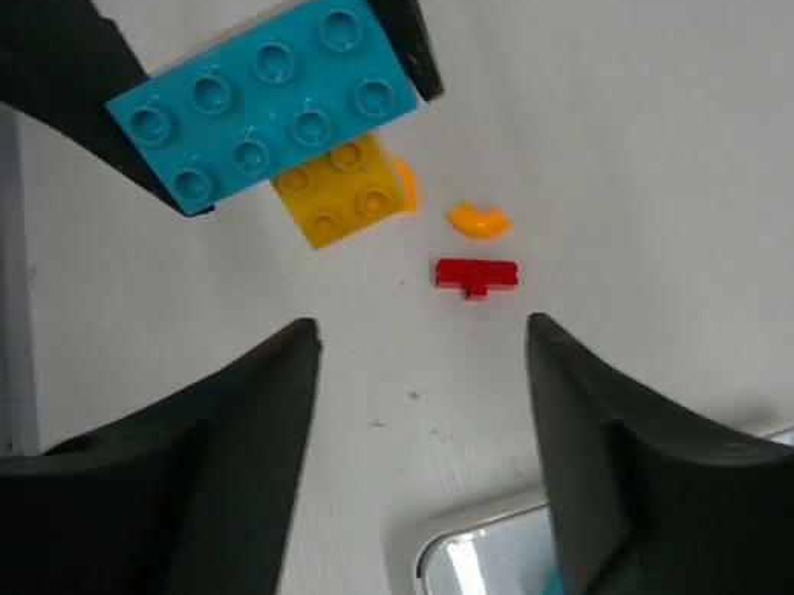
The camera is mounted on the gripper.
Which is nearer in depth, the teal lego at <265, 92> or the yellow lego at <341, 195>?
The teal lego, it seems.
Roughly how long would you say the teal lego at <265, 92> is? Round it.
6 cm.
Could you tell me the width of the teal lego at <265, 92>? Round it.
The teal lego at <265, 92>: about 3 cm.
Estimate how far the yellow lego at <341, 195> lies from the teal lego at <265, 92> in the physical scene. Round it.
Roughly 3 cm in a straight line.
